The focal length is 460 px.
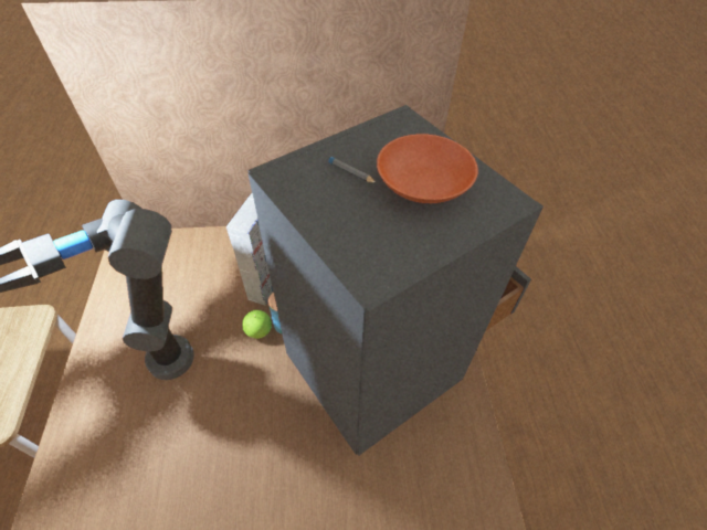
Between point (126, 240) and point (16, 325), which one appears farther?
point (16, 325)

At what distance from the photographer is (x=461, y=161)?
0.71 metres

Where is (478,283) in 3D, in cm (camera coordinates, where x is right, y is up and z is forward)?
(20.0, -2.9, 73.6)

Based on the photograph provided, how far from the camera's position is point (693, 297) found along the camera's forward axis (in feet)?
6.78

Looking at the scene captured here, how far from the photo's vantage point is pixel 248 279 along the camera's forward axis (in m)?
1.20

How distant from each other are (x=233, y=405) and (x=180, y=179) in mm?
793

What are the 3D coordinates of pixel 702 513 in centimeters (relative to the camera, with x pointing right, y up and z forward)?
(115.0, -82.2, 152.4)

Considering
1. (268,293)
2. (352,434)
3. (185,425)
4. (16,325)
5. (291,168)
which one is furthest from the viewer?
(16,325)

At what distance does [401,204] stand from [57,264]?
0.75 m

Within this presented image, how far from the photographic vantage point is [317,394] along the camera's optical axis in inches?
42.74

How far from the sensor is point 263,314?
3.896 ft

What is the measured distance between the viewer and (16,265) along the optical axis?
6.980 ft

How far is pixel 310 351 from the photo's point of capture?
0.93m

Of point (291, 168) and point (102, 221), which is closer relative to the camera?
point (291, 168)

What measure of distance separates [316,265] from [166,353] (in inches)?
24.69

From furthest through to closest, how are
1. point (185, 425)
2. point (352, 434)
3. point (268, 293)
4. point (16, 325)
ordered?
1. point (16, 325)
2. point (268, 293)
3. point (185, 425)
4. point (352, 434)

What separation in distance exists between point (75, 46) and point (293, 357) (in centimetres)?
94.9

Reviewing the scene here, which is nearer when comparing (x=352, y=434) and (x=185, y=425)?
(x=352, y=434)

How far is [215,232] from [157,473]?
0.71 meters

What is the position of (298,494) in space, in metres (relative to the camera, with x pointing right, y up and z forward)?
(-0.116, -0.487, 0.982)

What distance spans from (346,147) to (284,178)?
0.12 m

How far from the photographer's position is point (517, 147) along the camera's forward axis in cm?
271.9

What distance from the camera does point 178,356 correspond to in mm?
1132
